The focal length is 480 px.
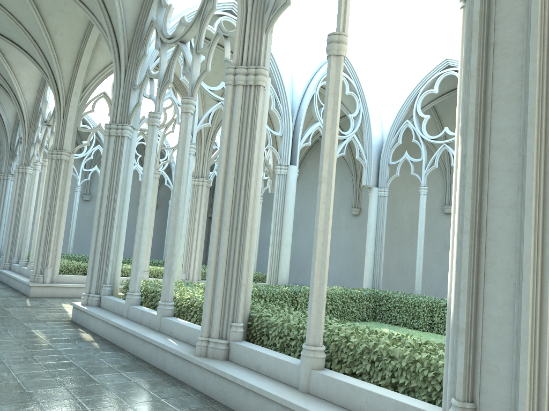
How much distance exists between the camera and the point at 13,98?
55.8 ft

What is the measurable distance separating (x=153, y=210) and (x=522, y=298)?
529 inches

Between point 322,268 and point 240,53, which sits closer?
point 322,268

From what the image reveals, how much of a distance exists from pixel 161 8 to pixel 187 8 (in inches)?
77.9

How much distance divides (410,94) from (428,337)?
24.2 ft

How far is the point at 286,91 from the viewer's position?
12.6 m

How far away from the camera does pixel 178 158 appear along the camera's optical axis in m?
7.55

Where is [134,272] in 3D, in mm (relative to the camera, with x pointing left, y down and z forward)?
(2466, 1174, 8362)

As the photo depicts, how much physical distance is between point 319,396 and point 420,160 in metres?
10.8

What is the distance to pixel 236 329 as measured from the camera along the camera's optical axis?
228 inches

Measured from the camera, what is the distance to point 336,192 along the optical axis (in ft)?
73.8

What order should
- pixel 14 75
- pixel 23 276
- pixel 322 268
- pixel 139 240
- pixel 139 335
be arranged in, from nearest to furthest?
pixel 322 268, pixel 139 335, pixel 139 240, pixel 23 276, pixel 14 75

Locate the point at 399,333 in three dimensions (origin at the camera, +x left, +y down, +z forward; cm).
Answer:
(-301, 307, 1142)

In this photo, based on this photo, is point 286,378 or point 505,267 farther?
point 286,378

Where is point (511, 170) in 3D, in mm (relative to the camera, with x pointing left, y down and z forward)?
(-1594, -236, 3201)

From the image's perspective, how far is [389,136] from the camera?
15023 millimetres

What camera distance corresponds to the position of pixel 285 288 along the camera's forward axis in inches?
449

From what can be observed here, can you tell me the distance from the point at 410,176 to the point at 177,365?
15.2 meters

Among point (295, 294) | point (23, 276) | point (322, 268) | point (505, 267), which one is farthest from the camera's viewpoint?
point (23, 276)

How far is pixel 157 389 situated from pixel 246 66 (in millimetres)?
4174

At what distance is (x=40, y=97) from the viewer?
55.2 ft

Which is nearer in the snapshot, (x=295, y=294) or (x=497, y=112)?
(x=497, y=112)

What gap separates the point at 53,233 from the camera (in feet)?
43.1
